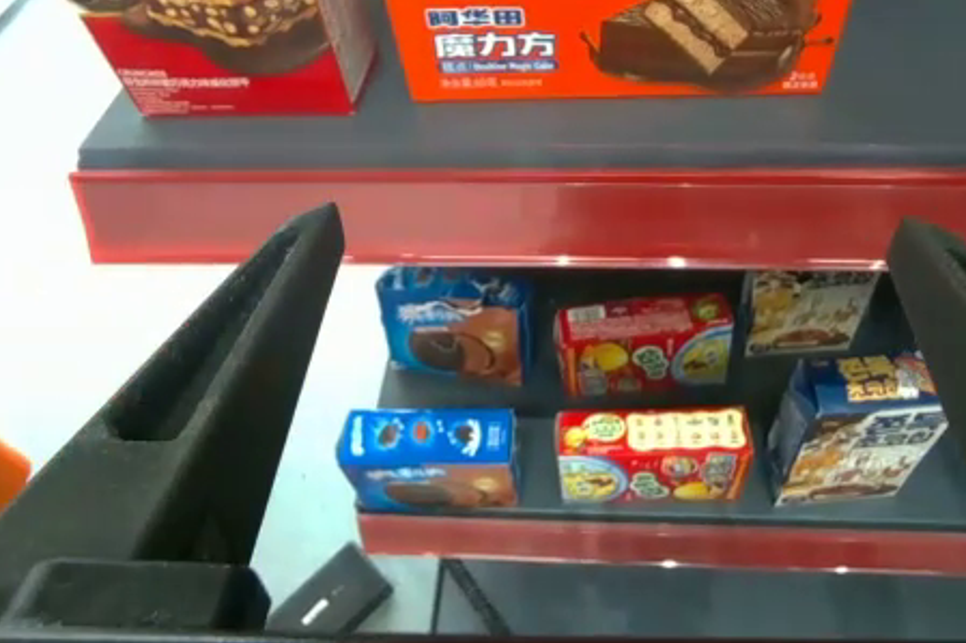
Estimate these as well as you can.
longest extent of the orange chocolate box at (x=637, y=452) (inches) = 5.8
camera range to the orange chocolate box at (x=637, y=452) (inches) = 21.2
